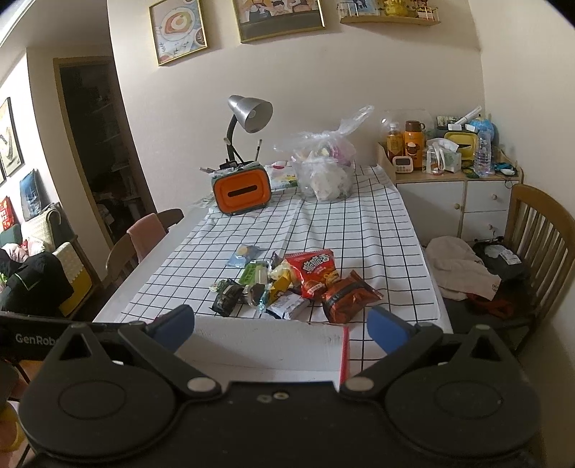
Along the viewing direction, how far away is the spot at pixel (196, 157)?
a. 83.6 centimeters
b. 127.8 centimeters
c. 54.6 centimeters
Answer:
b
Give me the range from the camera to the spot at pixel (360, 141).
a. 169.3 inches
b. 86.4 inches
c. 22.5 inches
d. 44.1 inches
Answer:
d
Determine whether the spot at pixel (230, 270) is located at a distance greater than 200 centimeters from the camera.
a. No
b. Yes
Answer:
a
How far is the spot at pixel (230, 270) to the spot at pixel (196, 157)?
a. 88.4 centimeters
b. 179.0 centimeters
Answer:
a
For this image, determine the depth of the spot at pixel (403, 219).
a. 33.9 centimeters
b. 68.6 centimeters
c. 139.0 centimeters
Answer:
b
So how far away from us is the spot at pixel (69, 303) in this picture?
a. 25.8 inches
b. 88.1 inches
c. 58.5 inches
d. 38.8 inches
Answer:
c
